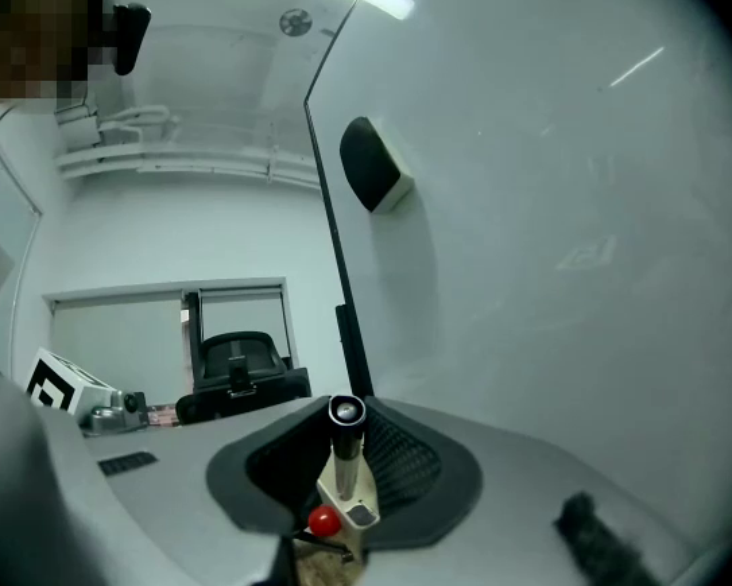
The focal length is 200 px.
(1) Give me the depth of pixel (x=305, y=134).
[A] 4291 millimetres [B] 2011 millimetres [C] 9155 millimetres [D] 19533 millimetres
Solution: [B] 2011 millimetres
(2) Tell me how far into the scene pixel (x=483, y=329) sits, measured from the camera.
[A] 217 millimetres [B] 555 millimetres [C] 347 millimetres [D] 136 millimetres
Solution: [D] 136 millimetres
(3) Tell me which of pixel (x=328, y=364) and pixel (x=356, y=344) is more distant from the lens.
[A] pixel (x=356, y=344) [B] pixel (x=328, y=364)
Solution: [B] pixel (x=328, y=364)
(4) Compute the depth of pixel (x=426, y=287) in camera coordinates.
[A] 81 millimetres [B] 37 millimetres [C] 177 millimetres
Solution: [C] 177 millimetres
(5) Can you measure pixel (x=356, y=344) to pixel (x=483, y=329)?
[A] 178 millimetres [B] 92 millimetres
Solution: [A] 178 millimetres
